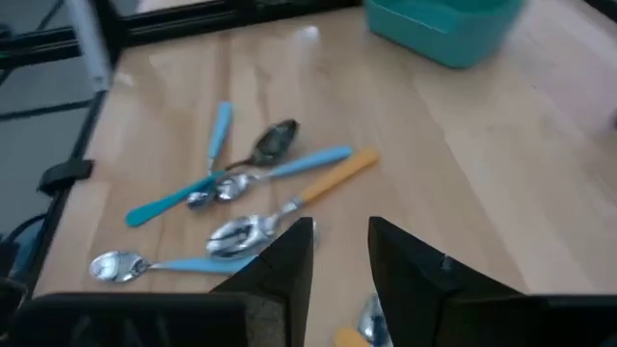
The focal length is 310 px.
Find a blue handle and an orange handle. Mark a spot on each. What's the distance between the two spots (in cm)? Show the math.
Blue handle: at (333, 154), depth ~ 32.6 cm
Orange handle: at (364, 158), depth ~ 32.3 cm
Offset in the image plane ~ 3.3 cm
Depth offset = 32.6 - 32.3 = 0.3 cm
Distance = sqrt(offset in the image plane**2 + depth offset**2) = sqrt(3.3**2 + 0.3**2) = 3.3 cm
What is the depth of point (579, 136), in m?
0.32
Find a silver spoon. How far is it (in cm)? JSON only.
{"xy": [245, 234], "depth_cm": 27.4}
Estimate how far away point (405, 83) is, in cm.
39.3
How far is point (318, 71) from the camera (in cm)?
42.5
